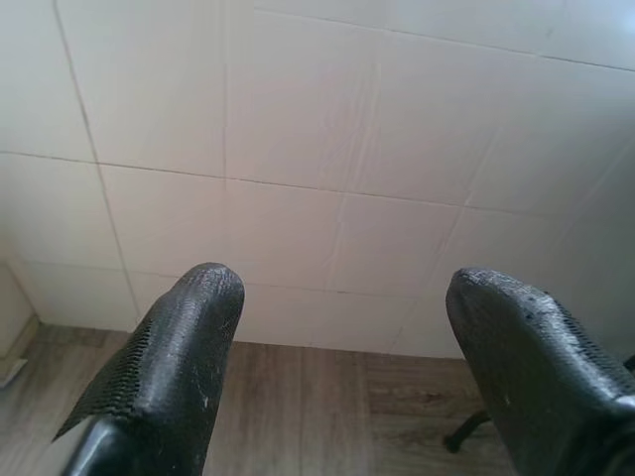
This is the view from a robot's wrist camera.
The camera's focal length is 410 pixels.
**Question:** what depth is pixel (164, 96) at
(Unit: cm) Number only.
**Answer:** 52.6

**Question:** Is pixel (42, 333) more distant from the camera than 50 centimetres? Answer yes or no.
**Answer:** Yes

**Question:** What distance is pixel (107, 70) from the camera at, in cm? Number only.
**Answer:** 50.3

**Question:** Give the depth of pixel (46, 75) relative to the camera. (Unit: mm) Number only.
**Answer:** 508

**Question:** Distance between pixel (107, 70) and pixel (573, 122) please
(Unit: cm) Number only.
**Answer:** 61.9

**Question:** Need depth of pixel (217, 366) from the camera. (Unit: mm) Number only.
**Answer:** 79

